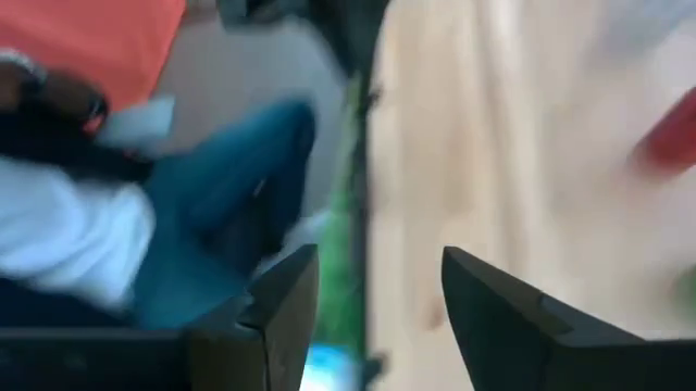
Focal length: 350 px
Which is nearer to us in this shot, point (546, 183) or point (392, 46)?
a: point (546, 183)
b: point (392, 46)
a: point (546, 183)
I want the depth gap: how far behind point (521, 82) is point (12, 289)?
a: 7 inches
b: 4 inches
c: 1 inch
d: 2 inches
a: 7 inches
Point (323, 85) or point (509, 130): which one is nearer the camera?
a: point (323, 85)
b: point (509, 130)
b: point (509, 130)
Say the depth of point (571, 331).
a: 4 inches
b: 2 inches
b: 2 inches
